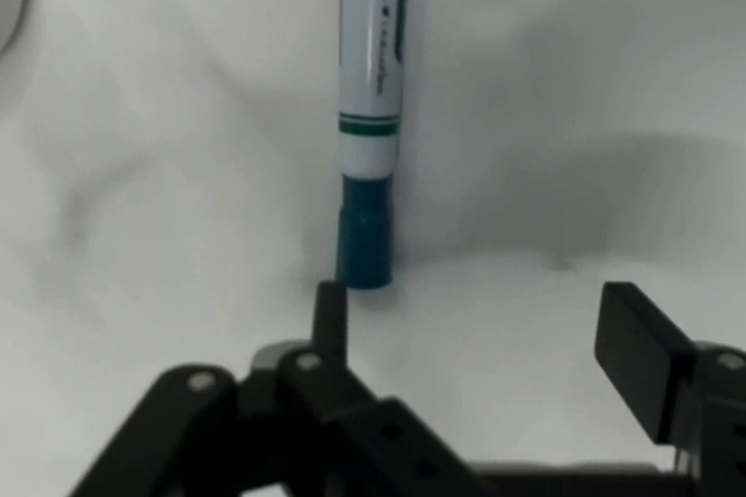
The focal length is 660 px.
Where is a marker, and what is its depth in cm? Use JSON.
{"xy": [371, 52], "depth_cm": 17.4}
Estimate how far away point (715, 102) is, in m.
0.17
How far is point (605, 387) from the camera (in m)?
0.21
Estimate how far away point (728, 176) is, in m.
0.18
